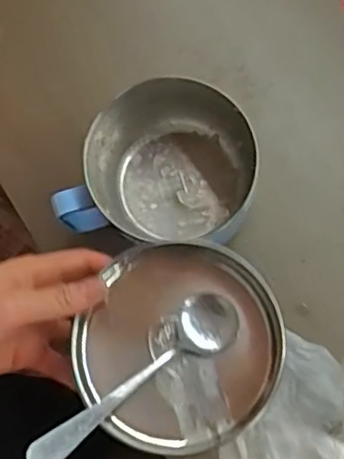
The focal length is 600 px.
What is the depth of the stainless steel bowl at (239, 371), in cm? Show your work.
Endpoints: (70, 347), (285, 347)
Actual size ≈ 14.1 cm
Size in pixels = 285 - 70 = 215 px
Distance = focal length * actual size / size in pixels = 600 * 14.1 / 215 = 39.3 cm
